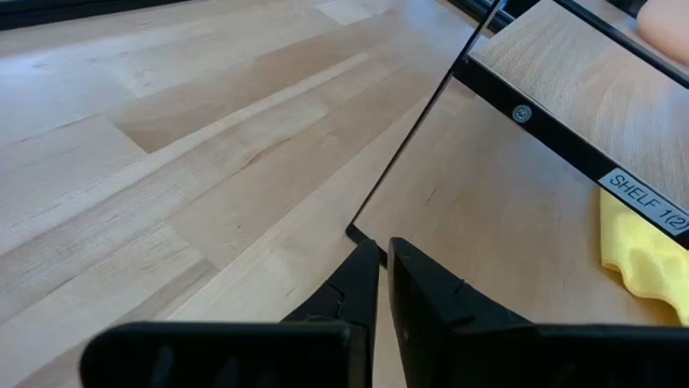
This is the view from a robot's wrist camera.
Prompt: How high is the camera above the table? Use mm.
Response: It's 202 millimeters up.

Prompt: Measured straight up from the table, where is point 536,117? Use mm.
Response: Its height is 144 millimeters.

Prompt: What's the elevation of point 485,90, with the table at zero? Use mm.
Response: It's 142 millimeters up.

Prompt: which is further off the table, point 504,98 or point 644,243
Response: Point 504,98 is higher.

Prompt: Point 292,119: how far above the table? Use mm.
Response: Its height is 0 millimeters.

